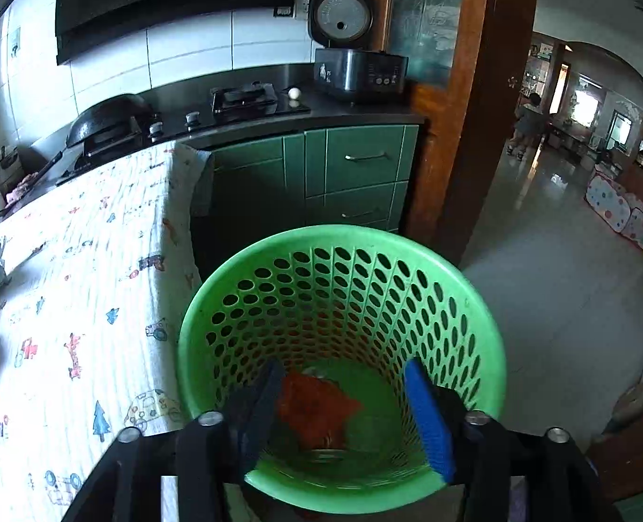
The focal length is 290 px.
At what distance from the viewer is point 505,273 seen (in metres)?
1.404

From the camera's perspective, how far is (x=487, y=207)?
1.931 metres

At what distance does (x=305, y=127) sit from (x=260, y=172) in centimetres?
16.7

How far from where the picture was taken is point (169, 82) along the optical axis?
86.3cm

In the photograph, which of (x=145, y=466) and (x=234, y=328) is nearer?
(x=145, y=466)

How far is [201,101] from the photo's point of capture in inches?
37.73

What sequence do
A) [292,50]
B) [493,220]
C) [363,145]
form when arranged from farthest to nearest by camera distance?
[493,220] → [292,50] → [363,145]

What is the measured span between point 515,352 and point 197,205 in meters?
1.333

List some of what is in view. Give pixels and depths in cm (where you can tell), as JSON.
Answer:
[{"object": "green basket", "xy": [342, 299], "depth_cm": 36.7}, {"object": "orange wrapper", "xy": [318, 408]}]

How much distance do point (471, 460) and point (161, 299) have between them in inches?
9.82

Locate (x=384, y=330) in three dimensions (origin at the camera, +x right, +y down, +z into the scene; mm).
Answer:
(83, 91, 371)

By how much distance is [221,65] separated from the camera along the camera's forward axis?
2.986 ft

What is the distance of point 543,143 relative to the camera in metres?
4.192

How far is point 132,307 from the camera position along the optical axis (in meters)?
0.213

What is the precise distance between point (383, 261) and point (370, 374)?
7.87 inches

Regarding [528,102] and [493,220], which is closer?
[493,220]

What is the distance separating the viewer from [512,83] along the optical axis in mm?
681

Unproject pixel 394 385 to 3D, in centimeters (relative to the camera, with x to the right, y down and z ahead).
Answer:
(10.7, 18.2, 38.9)
